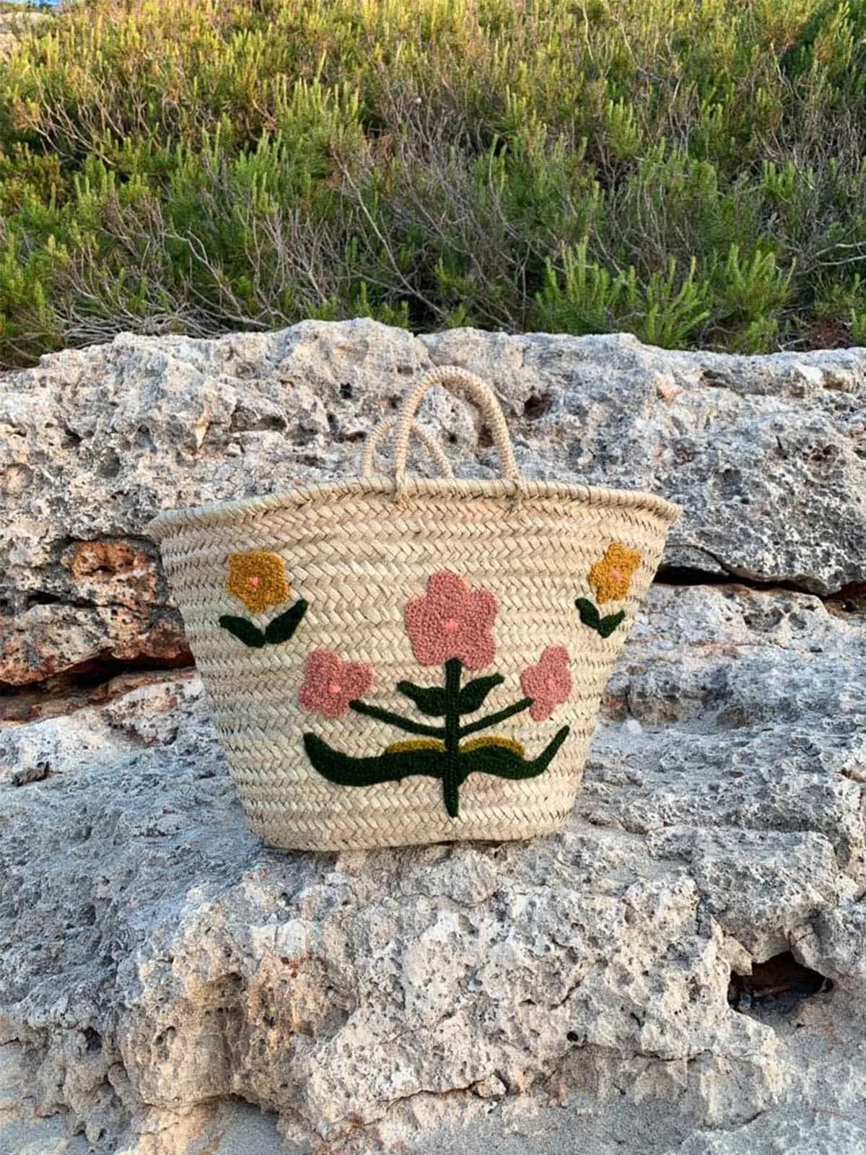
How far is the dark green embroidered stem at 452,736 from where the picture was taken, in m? 1.49 metres
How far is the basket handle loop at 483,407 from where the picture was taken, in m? 1.58 metres
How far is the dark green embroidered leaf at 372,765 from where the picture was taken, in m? 1.49 metres
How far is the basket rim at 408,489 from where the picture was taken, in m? 1.44 metres
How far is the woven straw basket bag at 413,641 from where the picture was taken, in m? 1.48 metres
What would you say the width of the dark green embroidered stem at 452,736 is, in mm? 13 millimetres
